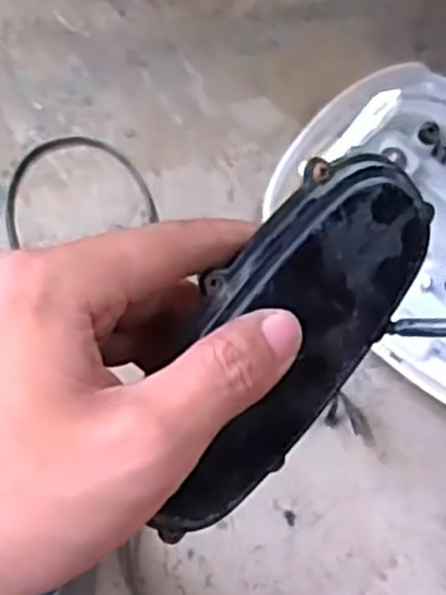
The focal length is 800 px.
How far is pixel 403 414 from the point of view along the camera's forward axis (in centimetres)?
71.0

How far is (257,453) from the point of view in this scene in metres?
0.240

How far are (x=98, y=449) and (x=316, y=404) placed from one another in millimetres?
84

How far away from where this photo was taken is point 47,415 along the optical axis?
0.184 m

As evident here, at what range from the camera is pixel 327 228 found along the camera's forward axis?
233mm

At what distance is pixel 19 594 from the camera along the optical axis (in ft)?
0.604

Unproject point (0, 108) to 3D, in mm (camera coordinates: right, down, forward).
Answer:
(-199, -164, 785)

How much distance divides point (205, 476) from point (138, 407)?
0.174ft

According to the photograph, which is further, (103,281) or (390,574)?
(390,574)

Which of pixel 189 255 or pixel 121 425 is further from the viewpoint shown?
pixel 189 255

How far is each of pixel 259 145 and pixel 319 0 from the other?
163 millimetres

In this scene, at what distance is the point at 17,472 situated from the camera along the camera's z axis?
180 millimetres

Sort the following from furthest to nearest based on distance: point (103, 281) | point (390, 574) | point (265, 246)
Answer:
point (390, 574)
point (265, 246)
point (103, 281)

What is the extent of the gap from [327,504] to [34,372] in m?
0.544

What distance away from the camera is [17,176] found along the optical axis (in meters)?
0.764

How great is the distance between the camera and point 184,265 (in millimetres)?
220

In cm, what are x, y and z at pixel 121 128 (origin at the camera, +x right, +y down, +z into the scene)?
(-9.1, -14.8, 78.4)

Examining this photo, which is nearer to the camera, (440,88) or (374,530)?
(374,530)

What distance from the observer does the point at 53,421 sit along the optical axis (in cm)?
18.3

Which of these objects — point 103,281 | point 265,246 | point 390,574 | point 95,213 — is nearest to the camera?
point 103,281

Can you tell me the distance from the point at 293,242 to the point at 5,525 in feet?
0.359

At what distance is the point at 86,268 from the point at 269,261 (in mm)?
54

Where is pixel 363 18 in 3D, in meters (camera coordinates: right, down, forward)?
(0.138, -0.264, 0.836)
